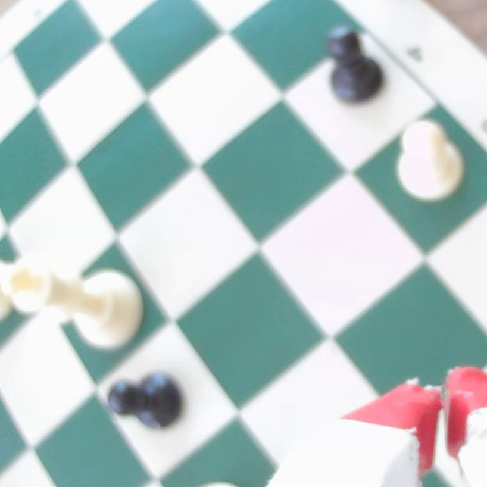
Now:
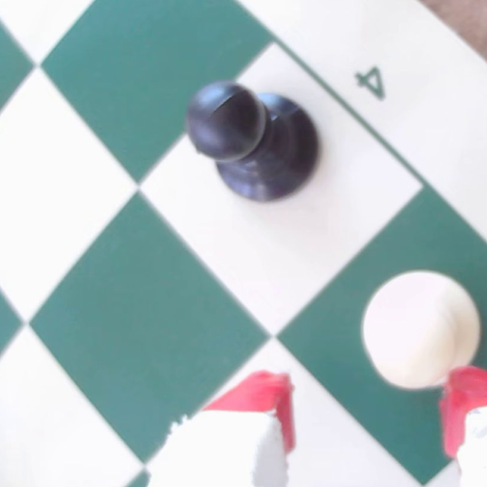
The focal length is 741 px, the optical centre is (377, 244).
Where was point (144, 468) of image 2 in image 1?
[261, 247]
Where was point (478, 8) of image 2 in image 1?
[474, 24]
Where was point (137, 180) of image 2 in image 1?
[284, 93]
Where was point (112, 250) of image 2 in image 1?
[264, 127]
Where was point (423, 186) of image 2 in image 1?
[436, 104]
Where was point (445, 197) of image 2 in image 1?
[448, 111]
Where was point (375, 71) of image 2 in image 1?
[418, 49]
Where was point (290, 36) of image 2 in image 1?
[375, 29]
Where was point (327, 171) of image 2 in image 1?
[387, 94]
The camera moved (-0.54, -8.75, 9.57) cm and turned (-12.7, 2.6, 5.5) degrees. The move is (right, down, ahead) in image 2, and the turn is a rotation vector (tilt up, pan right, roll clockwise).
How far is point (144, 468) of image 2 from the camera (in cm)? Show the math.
Match in image 1: (261, 247)
Lens distortion: too large to triangulate
Depth: about 12.6 cm
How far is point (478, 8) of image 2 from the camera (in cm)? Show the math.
Match in image 1: (474, 24)
Lens distortion: too large to triangulate
Depth: about 12.3 cm
